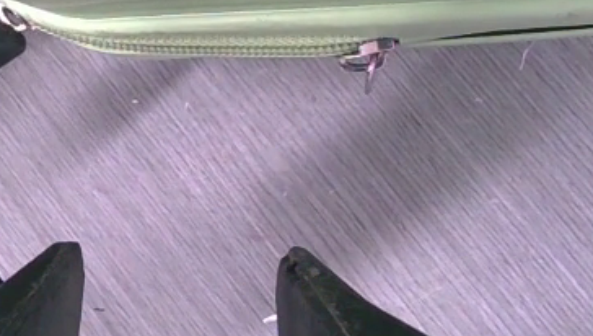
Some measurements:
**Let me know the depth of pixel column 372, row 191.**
29.7cm

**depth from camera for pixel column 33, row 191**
31.5cm

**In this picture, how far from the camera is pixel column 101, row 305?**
31.6cm

